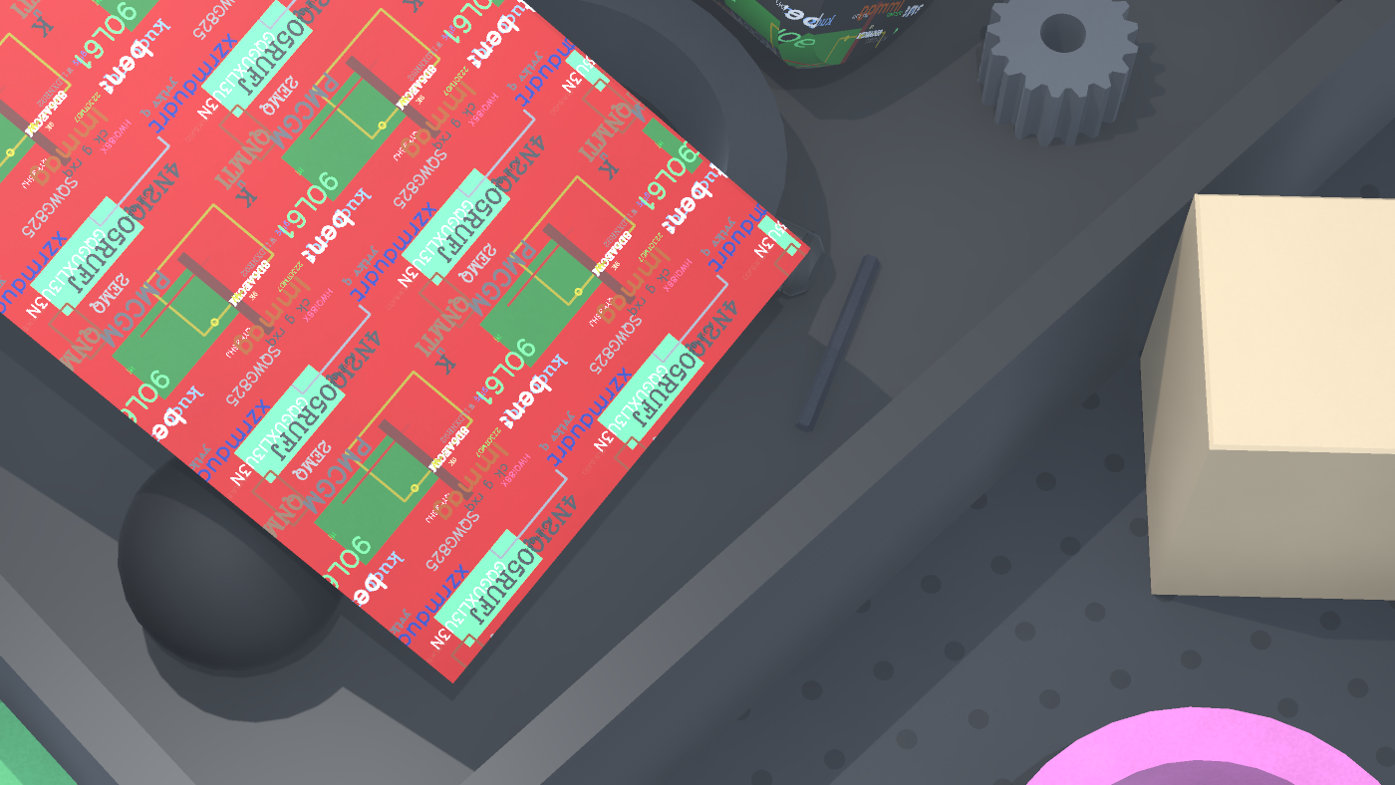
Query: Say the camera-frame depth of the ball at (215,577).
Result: Approximately 65.1 centimetres.
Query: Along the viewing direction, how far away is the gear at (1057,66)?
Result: Estimated at 73.8 centimetres.
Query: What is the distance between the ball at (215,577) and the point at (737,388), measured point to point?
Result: Roughly 14.3 centimetres in a straight line.
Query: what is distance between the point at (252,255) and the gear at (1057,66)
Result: Roughly 21.6 centimetres in a straight line.
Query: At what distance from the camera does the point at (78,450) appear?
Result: Its depth is about 71.6 centimetres.
